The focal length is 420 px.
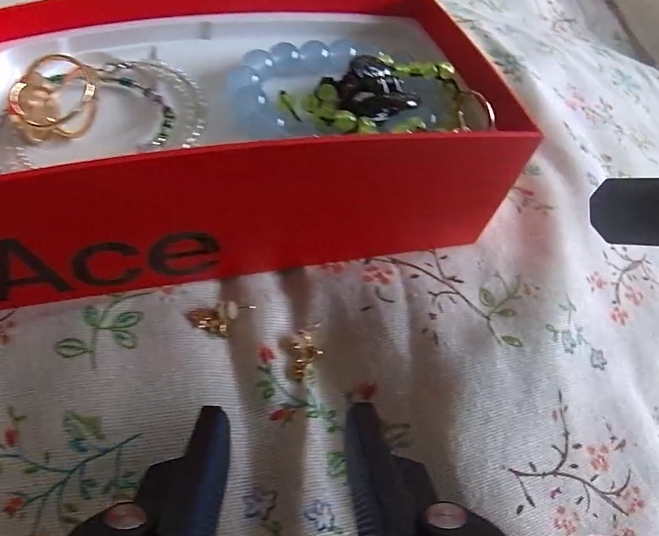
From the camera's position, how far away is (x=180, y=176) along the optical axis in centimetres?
11.6

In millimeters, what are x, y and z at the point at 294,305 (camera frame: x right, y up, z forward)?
(-11, -12, 161)

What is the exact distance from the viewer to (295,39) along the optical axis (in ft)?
0.574

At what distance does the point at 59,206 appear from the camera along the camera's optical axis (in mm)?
110

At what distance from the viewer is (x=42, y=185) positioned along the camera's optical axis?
10.3 cm

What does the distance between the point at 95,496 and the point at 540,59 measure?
1.133ft

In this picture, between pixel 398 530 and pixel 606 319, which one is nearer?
pixel 398 530

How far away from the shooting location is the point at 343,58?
0.169 metres

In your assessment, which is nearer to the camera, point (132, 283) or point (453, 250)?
point (132, 283)

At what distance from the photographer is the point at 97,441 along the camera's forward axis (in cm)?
12.0

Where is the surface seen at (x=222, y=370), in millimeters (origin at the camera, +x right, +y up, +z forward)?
(-31, -30, 143)

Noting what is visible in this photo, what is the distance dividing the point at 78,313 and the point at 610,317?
0.646 feet

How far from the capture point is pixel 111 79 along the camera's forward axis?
6.05 inches

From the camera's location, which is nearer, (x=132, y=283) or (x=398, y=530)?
(x=398, y=530)

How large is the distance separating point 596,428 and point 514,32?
288mm

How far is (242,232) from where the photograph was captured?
0.465 feet

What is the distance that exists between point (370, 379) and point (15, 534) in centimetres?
11.1

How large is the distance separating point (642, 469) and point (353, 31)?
19.4 centimetres

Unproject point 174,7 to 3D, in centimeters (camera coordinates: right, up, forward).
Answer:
(-5.5, 9.6, 16.3)

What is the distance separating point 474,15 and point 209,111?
293 mm

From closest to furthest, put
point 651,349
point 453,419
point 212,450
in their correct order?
point 212,450, point 453,419, point 651,349

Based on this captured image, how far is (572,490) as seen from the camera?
0.134 metres

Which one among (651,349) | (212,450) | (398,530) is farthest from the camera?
(651,349)
